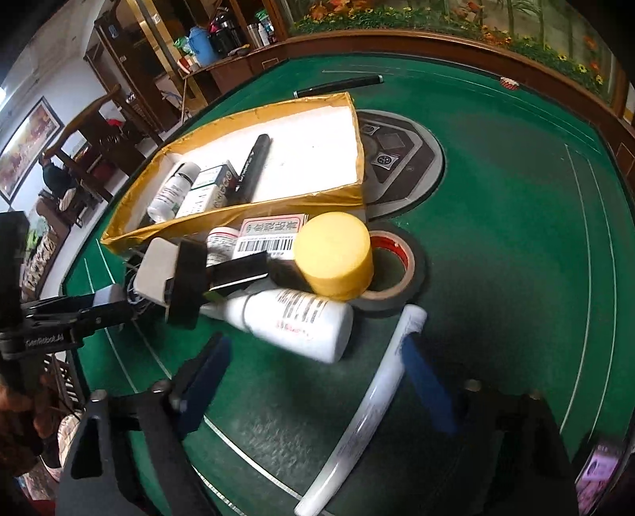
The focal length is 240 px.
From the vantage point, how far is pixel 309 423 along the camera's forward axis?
0.400ft

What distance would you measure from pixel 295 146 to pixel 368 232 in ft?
0.581

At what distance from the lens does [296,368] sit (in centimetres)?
14.0

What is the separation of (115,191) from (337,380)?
11.617 feet

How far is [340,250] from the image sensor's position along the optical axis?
117 mm

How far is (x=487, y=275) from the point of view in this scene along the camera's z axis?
0.135 metres

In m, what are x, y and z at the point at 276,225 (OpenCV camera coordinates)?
(-0.025, -0.026, 0.151)

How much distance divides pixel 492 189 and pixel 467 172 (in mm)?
28

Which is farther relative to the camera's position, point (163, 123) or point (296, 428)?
point (163, 123)

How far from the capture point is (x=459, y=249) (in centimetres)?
14.9

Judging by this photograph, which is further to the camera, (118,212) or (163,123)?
(163,123)

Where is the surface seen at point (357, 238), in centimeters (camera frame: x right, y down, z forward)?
(2.0, -1.4, 11.7)

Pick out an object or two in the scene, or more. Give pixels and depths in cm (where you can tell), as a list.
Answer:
- barcoded carton (270,238): 14.7 cm
- white bottle (302,322): 12.0 cm
- phone (599,476)
- long white tube (373,405): 10.9 cm
- tape roll (393,278)
- yellow-capped jar (333,254): 11.7 cm

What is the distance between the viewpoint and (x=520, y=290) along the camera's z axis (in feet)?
0.404

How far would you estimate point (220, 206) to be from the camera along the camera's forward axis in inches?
7.64

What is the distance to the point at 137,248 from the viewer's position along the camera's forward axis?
0.198 metres

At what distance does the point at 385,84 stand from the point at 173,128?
12.505 ft

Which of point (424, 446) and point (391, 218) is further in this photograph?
point (391, 218)
